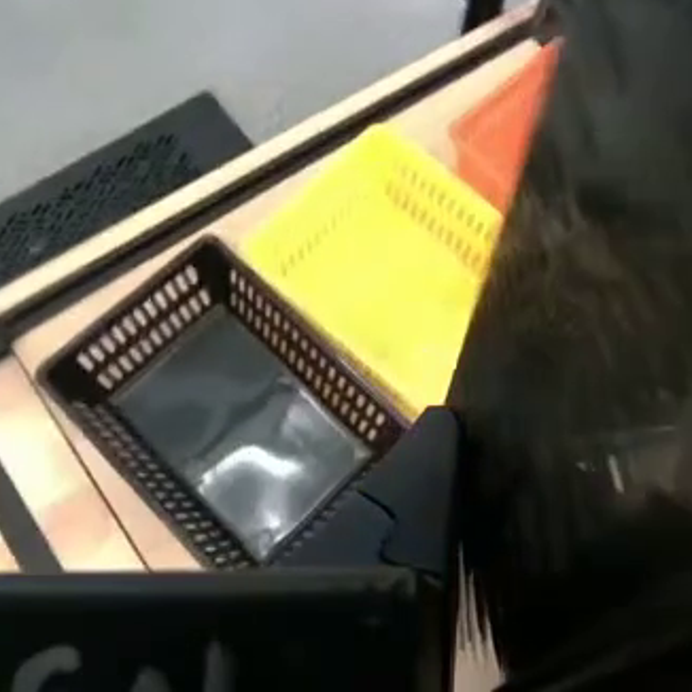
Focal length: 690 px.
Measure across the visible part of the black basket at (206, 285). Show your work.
True span ≈ 11.2 cm
Edges: (135, 487), (310, 329)
Span in pixels = √((310 - 135)² + (487 - 329)²) = 236 px
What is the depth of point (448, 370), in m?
0.392
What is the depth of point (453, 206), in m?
0.390
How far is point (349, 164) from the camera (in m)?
0.385
